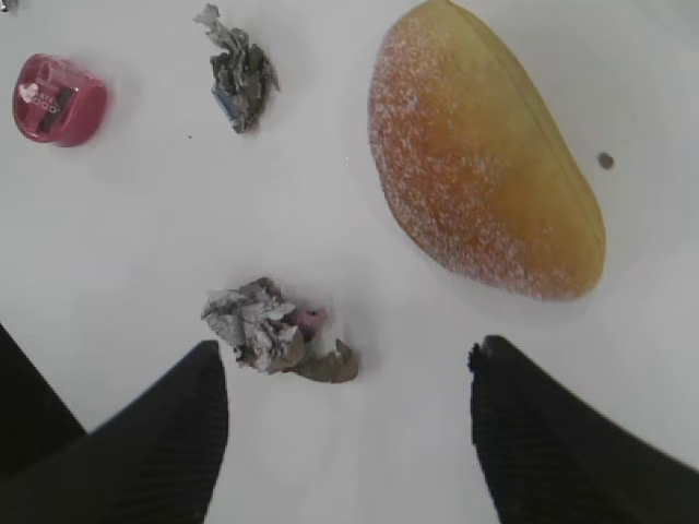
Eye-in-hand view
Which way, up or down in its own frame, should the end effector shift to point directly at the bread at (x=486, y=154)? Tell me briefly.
It's up in the gripper's frame.
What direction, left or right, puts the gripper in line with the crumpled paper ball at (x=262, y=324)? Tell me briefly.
For the crumpled paper ball at (x=262, y=324), it's left.
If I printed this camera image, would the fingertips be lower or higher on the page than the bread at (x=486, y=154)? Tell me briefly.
The fingertips are lower in the camera image.
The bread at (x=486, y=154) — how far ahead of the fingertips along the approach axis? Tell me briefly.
About 6.4cm along the axis.
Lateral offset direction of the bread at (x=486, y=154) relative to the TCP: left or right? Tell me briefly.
Right, as far as I can tell.
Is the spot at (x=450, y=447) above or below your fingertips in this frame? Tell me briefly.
The spot at (x=450, y=447) appears below the fingertips in the frame.
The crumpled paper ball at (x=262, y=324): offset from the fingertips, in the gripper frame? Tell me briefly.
The gripper should go 3.4cm left, 5.4cm down and 9.5cm forward.
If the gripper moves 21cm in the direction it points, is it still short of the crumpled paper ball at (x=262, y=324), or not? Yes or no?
no
